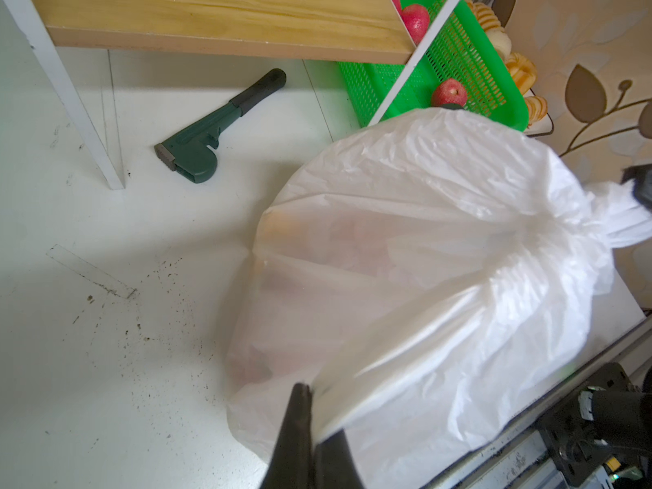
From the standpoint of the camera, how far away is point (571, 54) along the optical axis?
1.902 ft

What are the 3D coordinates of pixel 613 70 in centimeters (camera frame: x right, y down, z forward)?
(53.4, -30.3, 53.4)

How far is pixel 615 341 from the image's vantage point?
0.46m

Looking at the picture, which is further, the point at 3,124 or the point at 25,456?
the point at 3,124

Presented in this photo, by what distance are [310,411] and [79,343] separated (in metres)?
0.26

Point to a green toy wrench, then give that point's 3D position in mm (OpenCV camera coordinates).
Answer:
(210, 131), at (-141, -127, 323)

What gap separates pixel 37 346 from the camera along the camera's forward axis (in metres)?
0.22

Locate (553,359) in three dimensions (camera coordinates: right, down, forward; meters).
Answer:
(0.082, 0.039, 0.102)

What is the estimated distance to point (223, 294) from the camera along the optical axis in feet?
0.93

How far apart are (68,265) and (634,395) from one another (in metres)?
0.64

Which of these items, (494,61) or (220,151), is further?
(494,61)

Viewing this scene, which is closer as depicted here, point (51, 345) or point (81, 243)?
point (51, 345)

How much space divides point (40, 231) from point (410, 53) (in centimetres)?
38.6

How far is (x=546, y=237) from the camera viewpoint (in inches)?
3.91

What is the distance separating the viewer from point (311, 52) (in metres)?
0.22

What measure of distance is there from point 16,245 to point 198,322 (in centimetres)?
17.7

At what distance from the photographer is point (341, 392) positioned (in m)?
0.08

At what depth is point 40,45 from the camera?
5.90 inches
